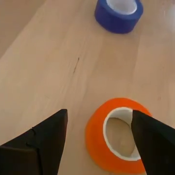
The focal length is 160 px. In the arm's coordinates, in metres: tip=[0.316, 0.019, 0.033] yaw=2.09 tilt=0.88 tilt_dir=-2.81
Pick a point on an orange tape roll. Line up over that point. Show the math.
Orange tape roll: pixel (117, 135)
Going straight down, the gripper lands at: (85, 130)
Offset right in the picture ~ 0.032 m
Offset up in the picture ~ -0.002 m
Picture right, in the arm's axes = (cos(yaw), sin(yaw)) = (cos(2.09), sin(2.09)) = (-0.496, 0.868)
Picture up, in the arm's axes = (-sin(yaw), cos(yaw)) = (-0.868, -0.496)
Move = offset right * picture right + offset up * picture up = 0.032 * (-0.496, 0.868) + (-0.002) * (-0.868, -0.496) = (-0.014, 0.029) m
New position = tip + move = (0.316, 0.019) + (-0.014, 0.029) = (0.302, 0.048) m
Length of the move = sqrt((-0.014)**2 + 0.029**2) = 0.032 m
Lined up already (within 0.02 m)? 0.032 >= 0.02, so no
